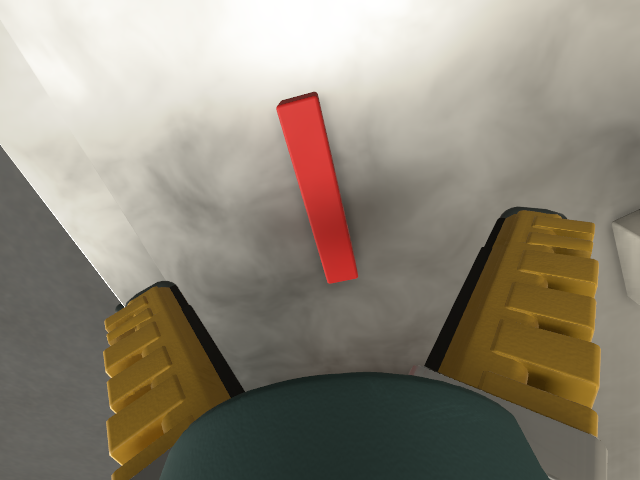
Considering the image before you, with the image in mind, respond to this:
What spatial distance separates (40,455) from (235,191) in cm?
301.8

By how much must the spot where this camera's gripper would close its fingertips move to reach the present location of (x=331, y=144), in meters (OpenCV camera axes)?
(0.002, -0.078, 0.089)

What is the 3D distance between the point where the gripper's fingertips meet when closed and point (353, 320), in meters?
0.185

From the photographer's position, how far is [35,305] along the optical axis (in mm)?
1410

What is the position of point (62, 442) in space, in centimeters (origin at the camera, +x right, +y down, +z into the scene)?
(-166.8, 131.2, 202.3)

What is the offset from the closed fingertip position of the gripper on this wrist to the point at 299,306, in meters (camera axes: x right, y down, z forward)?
(-0.024, 0.045, 0.164)

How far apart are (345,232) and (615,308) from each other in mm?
269

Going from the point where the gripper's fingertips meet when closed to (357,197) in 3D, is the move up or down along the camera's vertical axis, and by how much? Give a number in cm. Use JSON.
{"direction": "up", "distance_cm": 4.6}

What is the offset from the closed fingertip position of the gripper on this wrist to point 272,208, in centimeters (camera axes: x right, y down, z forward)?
(-4.1, -3.8, 11.3)

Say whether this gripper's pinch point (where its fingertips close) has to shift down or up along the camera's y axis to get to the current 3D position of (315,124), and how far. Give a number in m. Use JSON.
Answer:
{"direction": "up", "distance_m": 0.080}

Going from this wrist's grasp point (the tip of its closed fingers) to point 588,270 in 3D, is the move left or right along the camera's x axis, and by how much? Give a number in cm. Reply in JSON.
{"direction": "right", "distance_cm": 5.4}

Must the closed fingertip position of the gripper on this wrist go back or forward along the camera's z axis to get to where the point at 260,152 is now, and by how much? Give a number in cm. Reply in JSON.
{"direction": "forward", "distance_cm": 9.2}

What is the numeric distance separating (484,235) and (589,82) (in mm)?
112

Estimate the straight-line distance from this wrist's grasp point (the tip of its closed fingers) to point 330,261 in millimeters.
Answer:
109

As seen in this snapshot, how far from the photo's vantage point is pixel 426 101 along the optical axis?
0.193m

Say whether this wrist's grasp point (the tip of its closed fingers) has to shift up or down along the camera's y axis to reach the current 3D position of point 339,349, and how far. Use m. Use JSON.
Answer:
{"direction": "down", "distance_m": 0.094}

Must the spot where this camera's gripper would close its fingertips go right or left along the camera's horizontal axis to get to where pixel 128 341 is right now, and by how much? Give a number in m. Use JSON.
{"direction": "left", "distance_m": 0.060}

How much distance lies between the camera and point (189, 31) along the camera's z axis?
0.174m

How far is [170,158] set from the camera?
0.692ft

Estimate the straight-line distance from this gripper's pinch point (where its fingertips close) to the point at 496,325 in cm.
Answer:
6.1
